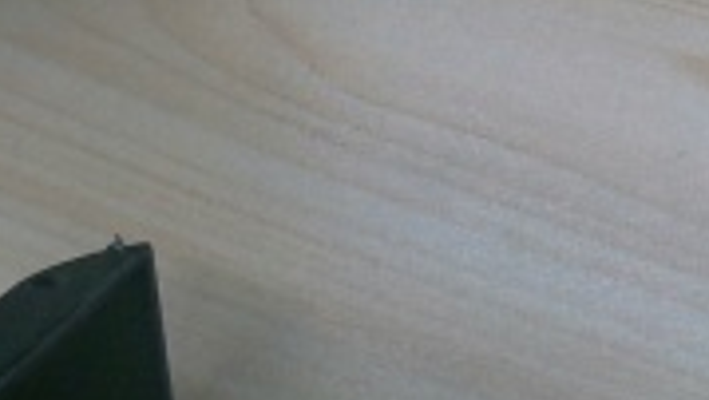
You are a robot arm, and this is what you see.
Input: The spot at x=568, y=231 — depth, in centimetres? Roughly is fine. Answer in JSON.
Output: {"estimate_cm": 11}
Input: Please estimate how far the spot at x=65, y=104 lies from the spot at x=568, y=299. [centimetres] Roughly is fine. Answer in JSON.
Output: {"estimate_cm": 8}
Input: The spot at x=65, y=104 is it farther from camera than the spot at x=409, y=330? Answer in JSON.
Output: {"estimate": true}
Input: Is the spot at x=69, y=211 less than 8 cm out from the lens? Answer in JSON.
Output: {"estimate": false}
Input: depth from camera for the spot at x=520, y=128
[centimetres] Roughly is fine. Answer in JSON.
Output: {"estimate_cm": 11}
